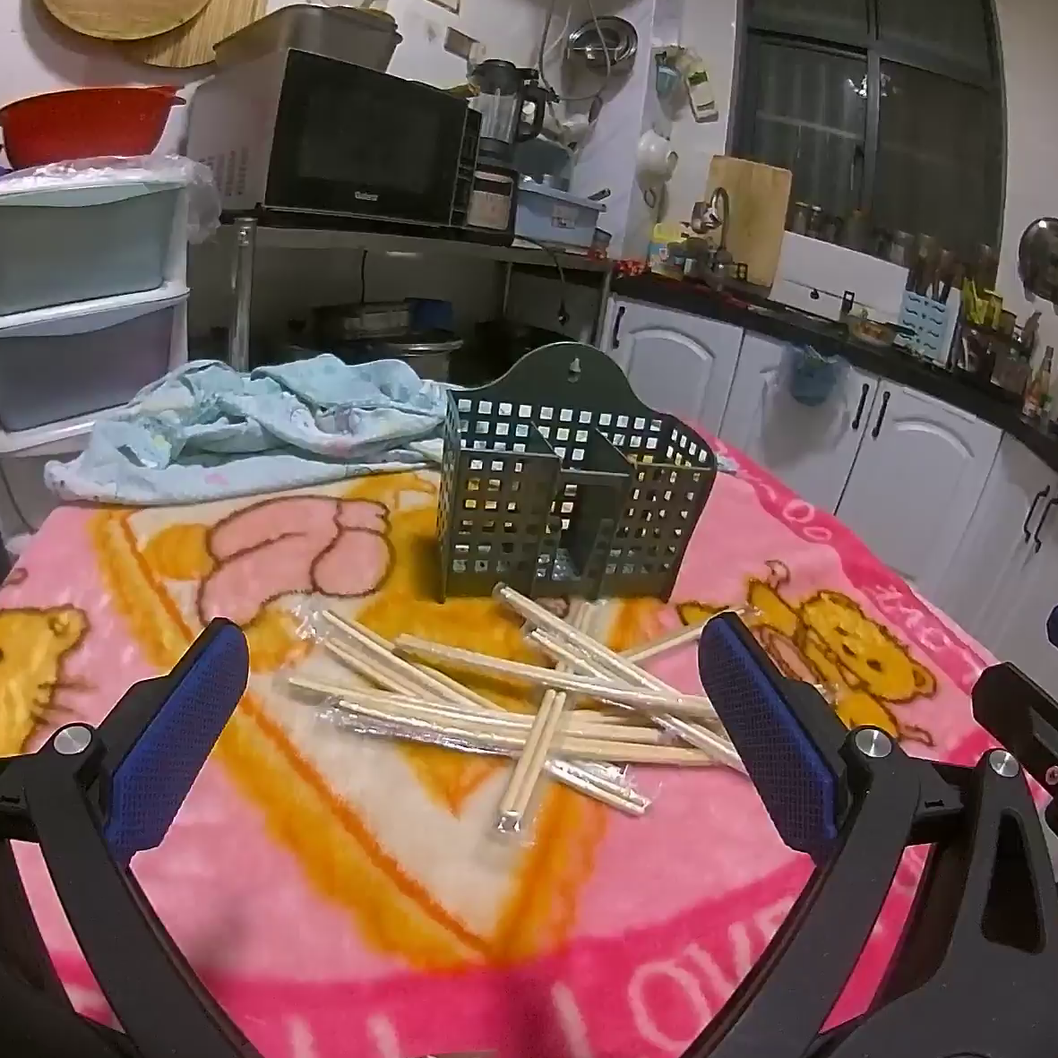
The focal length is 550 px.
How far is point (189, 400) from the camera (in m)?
0.58
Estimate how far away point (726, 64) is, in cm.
149.3
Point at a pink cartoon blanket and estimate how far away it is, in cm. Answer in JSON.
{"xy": [333, 879], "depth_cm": 17.2}
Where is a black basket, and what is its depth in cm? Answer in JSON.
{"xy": [572, 491], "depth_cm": 35.5}
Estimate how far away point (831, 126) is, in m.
1.46
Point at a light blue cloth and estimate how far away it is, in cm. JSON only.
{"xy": [204, 434], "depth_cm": 44.9}
